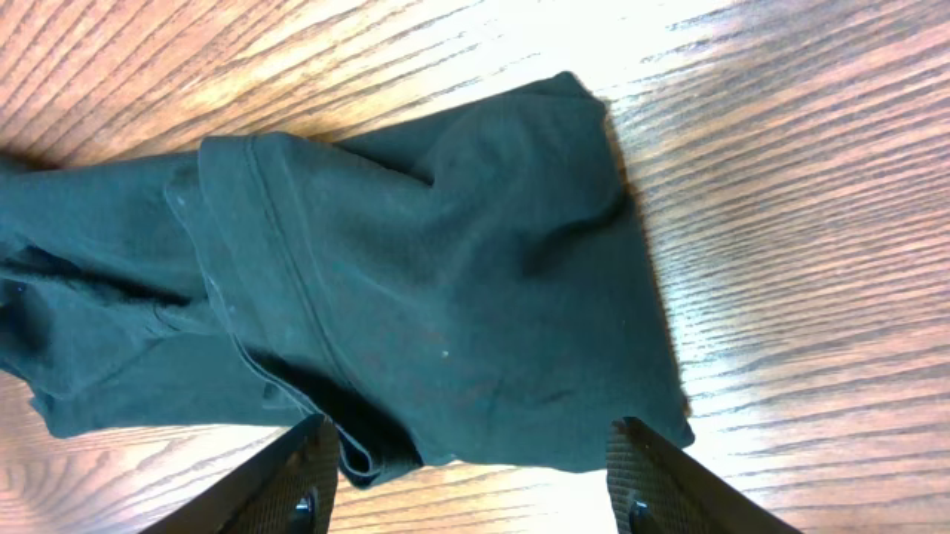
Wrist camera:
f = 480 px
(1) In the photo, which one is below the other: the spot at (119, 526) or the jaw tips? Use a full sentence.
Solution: The spot at (119, 526) appears below the jaw tips in the photo.
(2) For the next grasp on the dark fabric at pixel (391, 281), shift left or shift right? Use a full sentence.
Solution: Relative to my fingers, the dark fabric is on my left.
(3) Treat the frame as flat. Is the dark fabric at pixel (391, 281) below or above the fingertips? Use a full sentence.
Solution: The dark fabric at pixel (391, 281) appears above the fingertips in the frame.
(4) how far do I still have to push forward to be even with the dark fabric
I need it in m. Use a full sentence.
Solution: The fingertips would come level with the dark fabric after a forward move of 0.082 meters.
